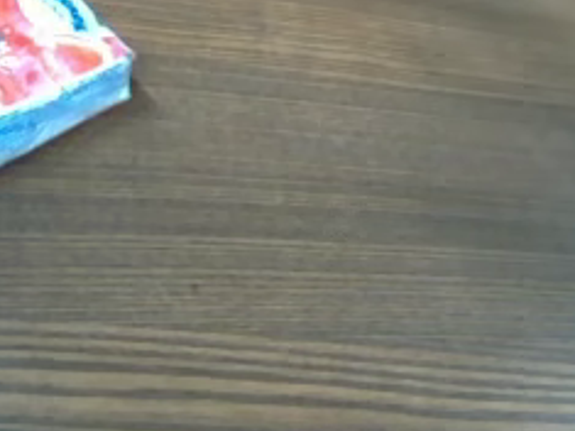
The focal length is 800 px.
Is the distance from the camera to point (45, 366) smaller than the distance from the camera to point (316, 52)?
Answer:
Yes.
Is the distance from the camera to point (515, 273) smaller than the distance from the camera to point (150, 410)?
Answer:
No.
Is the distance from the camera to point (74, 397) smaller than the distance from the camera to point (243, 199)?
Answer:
Yes.
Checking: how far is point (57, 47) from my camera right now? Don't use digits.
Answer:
Twenty-seven centimetres.
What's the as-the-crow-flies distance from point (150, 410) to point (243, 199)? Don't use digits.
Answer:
Nine centimetres.
